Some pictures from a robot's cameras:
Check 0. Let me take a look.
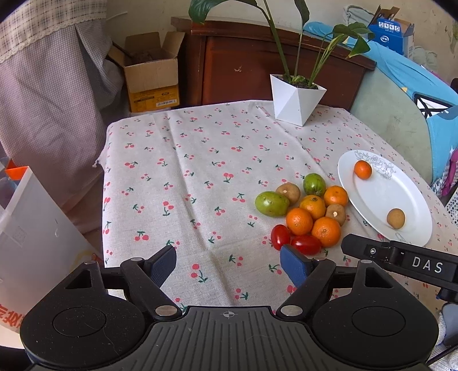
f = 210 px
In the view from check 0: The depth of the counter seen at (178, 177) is 25.5 centimeters.
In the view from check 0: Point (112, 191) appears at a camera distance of 22.6 centimeters.
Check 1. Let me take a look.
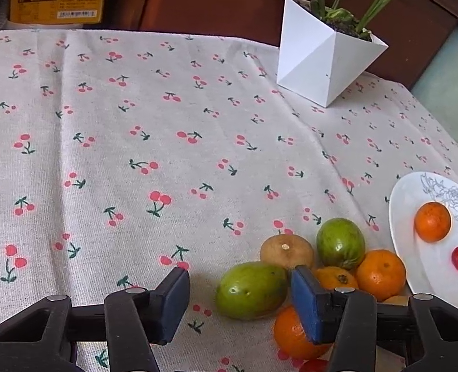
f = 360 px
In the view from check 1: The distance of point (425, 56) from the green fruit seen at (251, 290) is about 50.2 centimeters.
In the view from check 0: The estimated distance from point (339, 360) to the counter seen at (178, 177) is 24.6 centimeters.
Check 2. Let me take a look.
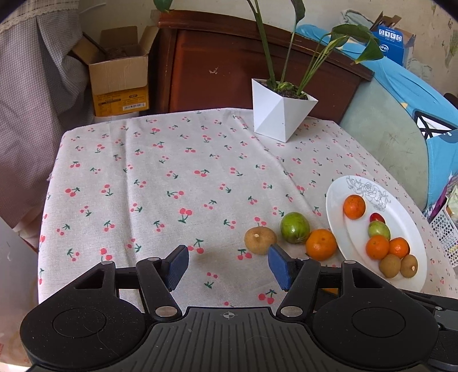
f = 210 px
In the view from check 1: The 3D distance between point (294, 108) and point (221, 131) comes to 9.8 centimeters.
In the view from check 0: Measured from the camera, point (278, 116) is 39.9 centimeters away.
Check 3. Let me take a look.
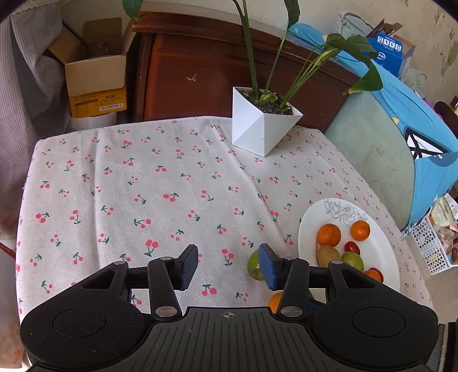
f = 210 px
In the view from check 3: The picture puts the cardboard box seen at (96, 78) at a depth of 29.8 centimeters.
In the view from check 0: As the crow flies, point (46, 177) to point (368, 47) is 62.3 centimeters.
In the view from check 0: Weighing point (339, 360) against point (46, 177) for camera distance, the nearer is point (339, 360).
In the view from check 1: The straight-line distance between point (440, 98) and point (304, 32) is 33.0 centimeters.
